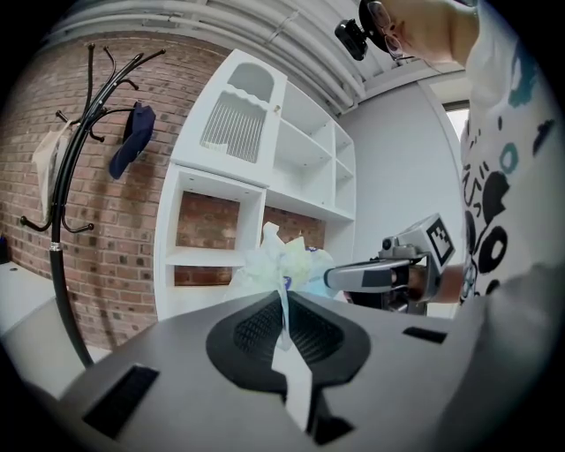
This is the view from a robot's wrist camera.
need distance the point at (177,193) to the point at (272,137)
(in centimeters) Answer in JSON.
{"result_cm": 37.3}
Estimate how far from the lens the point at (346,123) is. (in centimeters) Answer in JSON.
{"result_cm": 129.6}
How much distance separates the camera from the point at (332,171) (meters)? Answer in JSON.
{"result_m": 0.701}
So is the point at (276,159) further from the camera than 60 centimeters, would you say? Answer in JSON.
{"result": true}
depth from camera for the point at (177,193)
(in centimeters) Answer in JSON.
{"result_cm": 35.0}
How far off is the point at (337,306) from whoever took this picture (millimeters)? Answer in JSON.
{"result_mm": 75}
